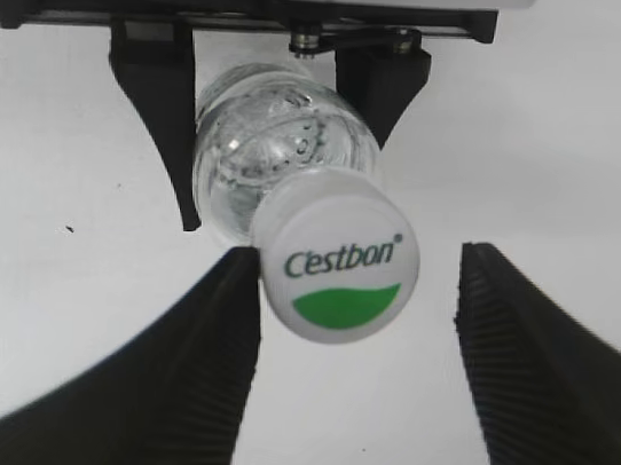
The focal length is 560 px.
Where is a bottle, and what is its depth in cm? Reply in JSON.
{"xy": [276, 160], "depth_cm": 15.0}
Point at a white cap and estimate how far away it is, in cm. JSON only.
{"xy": [339, 255], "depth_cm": 10.2}
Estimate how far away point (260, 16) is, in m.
0.156
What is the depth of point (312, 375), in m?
0.311
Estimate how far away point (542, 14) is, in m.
0.286
